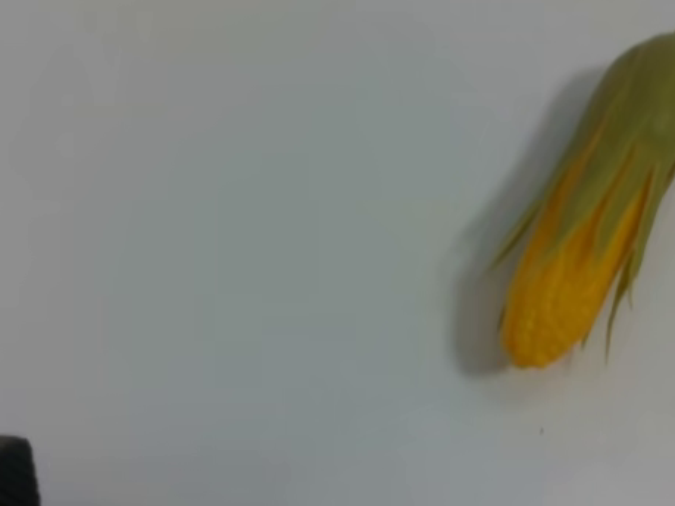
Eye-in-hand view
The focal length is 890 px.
distance camera to the spot at (441, 293):
13.5 inches
distance camera to the spot at (347, 94):
14.4 inches
distance camera to the spot at (178, 161):
13.9 inches
distance camera to the spot at (461, 222):
13.8 inches
